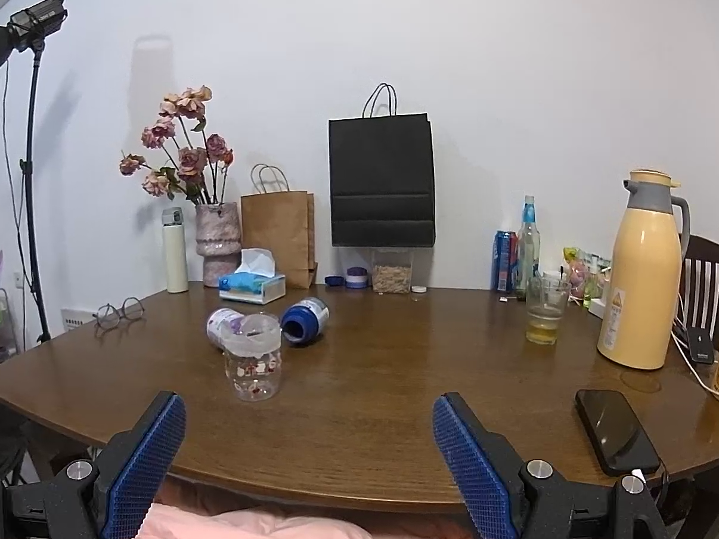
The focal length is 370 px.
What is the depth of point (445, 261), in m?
0.960
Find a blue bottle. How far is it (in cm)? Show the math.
Location: (305, 318)
Edges: (295, 304), (316, 339)
Size in the image = √((316 − 295)² + (339 − 304)²) = 41 px
Physical size ≈ 6.5 cm
Distance = focal length × physical size / size in the image = 370 × 6.5 / 41 = 58.7 cm
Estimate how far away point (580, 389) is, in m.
0.350
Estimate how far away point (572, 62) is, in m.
0.707
